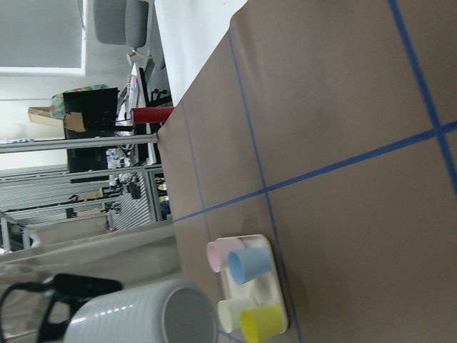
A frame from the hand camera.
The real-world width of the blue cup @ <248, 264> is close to 0.065 metres.
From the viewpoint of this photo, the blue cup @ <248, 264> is 0.735 metres away.
